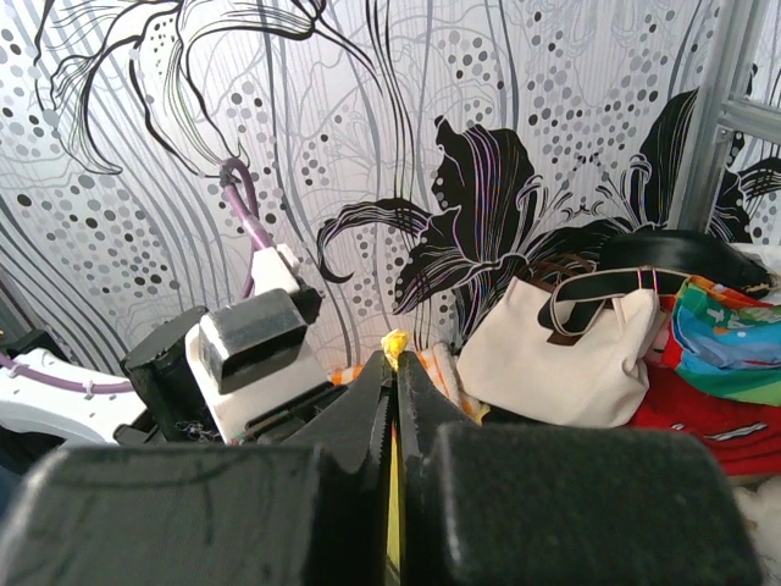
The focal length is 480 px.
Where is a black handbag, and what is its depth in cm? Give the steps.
Location: (649, 259)
Edge pixels: (554, 294), (744, 255)
Size in pixels = sqrt((744 - 554)^2 + (294 - 255)^2) = 194 px
Physical size ≈ 25.3 cm
Distance = focal length * physical size / size in pixels = 480 * 25.3 / 194 = 62.6 cm
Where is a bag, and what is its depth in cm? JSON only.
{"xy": [590, 383], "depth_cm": 62.0}
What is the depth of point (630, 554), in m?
0.029
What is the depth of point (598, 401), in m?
0.600
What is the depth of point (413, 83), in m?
0.601
